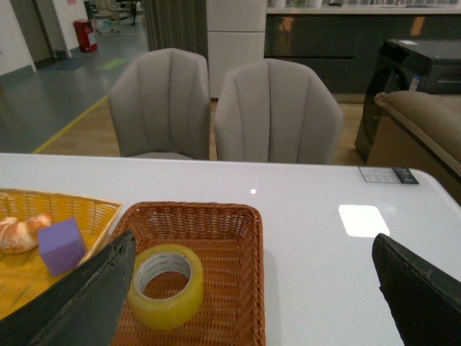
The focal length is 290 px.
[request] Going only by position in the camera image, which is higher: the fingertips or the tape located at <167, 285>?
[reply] the fingertips
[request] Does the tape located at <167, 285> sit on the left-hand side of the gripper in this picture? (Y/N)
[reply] Y
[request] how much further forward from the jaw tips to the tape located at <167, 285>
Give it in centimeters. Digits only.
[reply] 24
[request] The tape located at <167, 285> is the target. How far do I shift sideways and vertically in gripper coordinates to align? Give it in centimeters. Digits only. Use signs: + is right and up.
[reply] [-11, -32]
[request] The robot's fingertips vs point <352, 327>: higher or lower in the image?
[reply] higher
